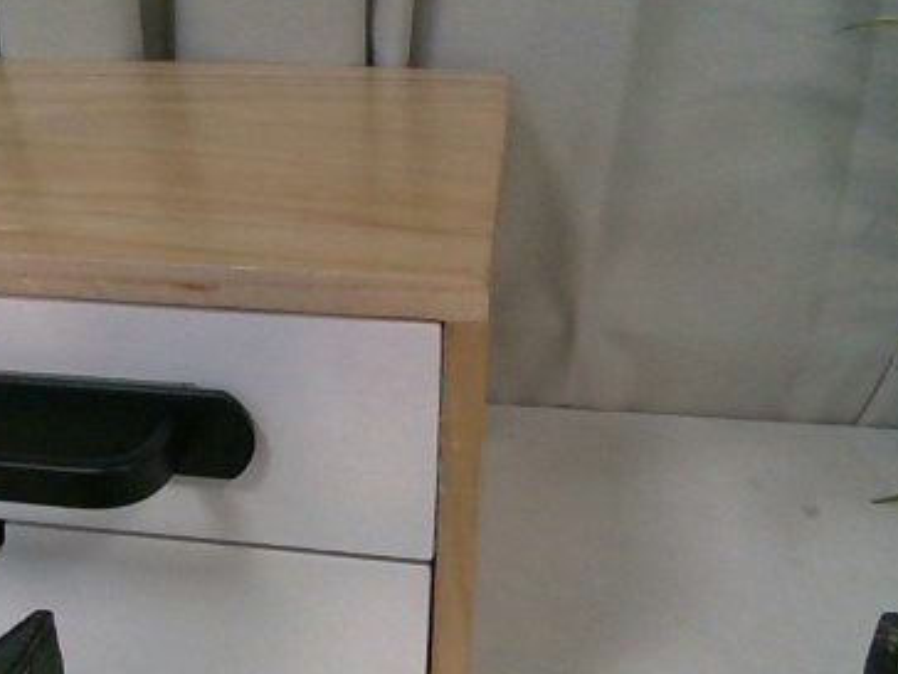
[request] Tell me whether the drawer @ (x=341, y=418) is left or right of the end effector.
[reply] Left
[request] how far do the fingers have to go forward to get to the drawer @ (x=341, y=418)
[reply] Approximately 16 cm
